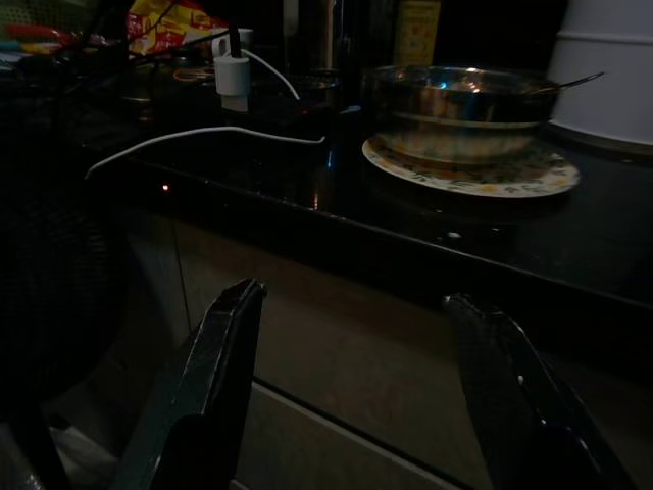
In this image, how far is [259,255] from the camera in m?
0.369

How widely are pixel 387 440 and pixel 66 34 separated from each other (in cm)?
96.3

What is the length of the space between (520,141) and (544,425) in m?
0.321

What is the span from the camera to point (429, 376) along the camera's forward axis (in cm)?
33.1

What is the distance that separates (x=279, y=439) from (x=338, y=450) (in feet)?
0.268

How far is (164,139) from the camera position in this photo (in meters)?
0.378

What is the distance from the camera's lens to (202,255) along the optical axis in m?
0.412

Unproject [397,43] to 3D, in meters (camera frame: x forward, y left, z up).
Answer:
(0.652, -0.103, 0.311)

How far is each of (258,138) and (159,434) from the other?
15.48 inches

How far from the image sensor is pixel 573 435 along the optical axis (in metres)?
0.065

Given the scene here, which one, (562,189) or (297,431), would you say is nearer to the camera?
(562,189)

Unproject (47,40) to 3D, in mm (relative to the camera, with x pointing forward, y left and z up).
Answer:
(837, 570, 405)

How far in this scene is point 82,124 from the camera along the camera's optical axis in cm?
45.5

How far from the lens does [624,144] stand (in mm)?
467

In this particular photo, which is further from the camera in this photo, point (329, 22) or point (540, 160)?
point (329, 22)

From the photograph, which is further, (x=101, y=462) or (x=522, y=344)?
(x=101, y=462)

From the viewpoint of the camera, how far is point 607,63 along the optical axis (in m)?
0.457

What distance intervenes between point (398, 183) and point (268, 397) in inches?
10.65

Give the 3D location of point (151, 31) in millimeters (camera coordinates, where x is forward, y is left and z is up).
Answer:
(738, 319, 374)

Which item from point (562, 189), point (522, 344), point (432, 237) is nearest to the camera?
point (522, 344)

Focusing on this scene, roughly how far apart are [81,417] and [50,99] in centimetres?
58.9

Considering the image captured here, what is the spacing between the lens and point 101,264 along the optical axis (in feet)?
1.398

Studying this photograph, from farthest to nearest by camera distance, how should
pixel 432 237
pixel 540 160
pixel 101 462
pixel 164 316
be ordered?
pixel 101 462 > pixel 164 316 > pixel 540 160 > pixel 432 237
